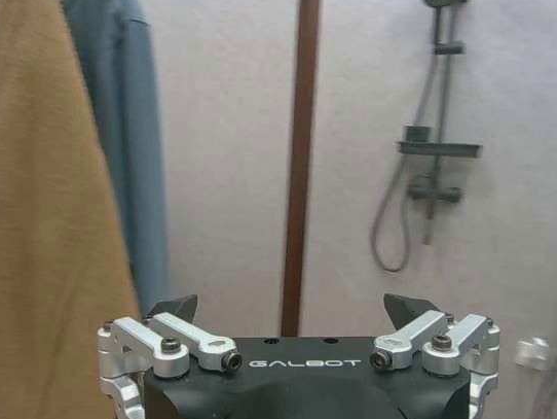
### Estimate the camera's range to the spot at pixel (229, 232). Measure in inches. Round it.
approximately 78in

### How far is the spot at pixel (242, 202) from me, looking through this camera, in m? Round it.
approximately 1.93m

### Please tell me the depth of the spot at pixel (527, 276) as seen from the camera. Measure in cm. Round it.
approximately 147cm

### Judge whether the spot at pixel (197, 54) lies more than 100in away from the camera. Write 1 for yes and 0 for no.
0

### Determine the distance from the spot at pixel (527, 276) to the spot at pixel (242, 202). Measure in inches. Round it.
approximately 47in

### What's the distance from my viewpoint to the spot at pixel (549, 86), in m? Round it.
approximately 1.40m

